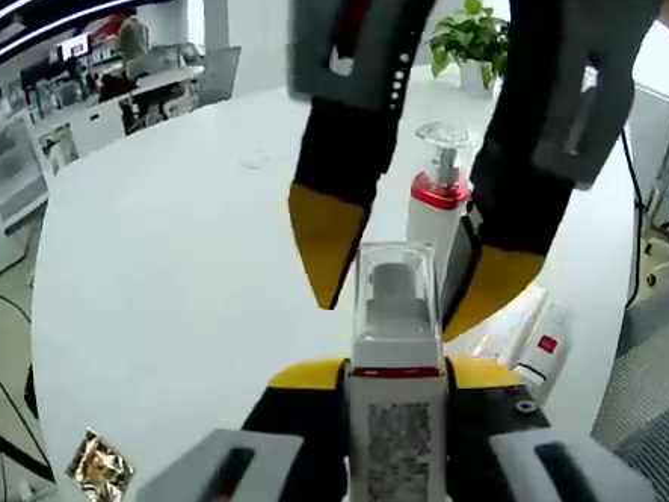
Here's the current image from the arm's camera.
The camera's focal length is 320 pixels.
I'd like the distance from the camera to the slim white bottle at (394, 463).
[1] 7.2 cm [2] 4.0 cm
[1]
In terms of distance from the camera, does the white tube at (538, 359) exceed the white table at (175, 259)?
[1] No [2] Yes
[1]
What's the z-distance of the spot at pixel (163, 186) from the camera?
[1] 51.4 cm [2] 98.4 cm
[1]
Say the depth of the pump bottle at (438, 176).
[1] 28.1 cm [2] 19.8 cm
[2]
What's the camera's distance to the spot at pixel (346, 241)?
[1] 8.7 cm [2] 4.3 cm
[1]
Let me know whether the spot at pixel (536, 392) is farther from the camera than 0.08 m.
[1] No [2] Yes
[2]
